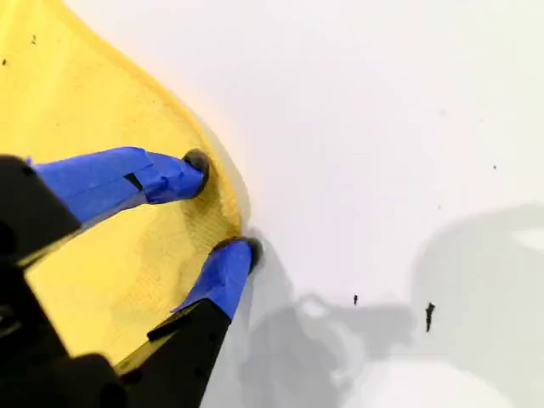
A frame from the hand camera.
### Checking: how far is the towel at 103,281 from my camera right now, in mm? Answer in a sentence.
In this image, the depth of the towel at 103,281 is roughly 179 mm.

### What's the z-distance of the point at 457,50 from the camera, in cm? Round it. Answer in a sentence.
In camera coordinates, the point at 457,50 has a depth of 14 cm.

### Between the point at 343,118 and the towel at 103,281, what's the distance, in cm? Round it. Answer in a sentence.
The 3D distance between the point at 343,118 and the towel at 103,281 comes to 13 cm.

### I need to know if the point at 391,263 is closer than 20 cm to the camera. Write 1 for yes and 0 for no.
1

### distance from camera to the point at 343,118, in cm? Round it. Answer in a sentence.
The estimated depth of the point at 343,118 from the camera is 15 cm.

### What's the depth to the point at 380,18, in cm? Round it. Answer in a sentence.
Looking through the camera, the point at 380,18 is about 15 cm away.

